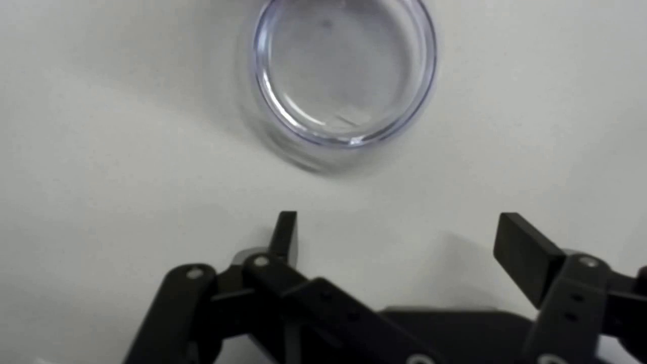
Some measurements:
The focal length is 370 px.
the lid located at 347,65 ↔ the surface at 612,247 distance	170 millimeters.
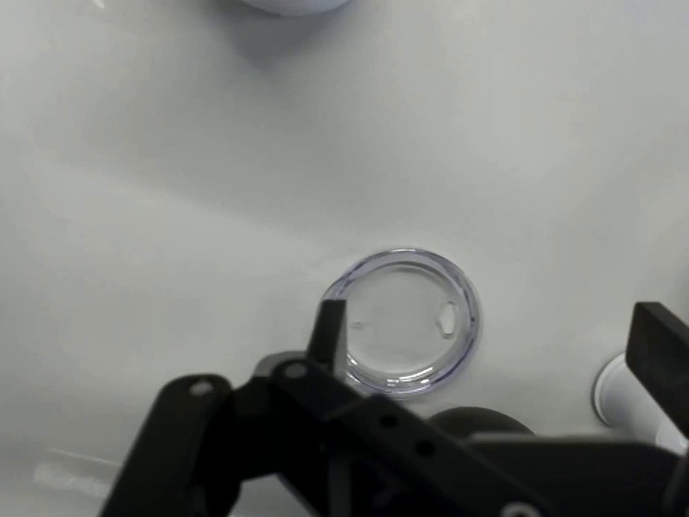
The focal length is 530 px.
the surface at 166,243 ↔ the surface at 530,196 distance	173 millimeters.
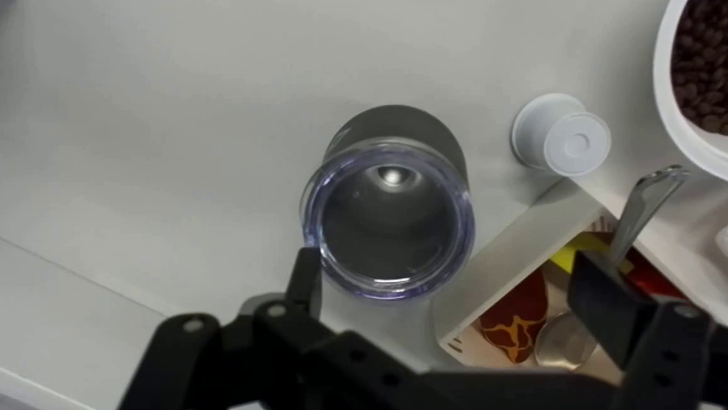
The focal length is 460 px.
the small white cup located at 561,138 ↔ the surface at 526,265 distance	79 millimeters.
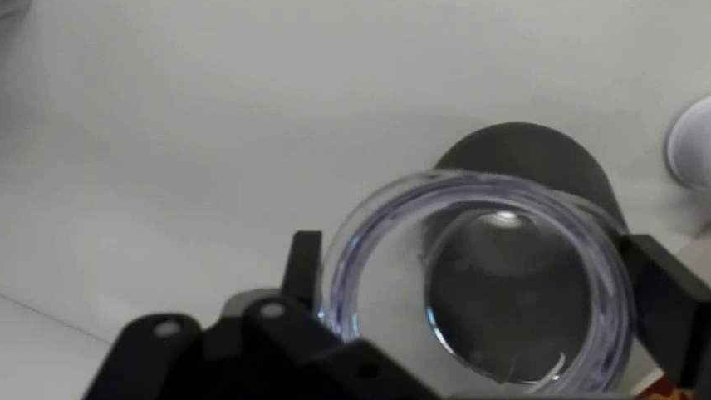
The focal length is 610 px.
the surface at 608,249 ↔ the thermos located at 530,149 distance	101 millimeters.
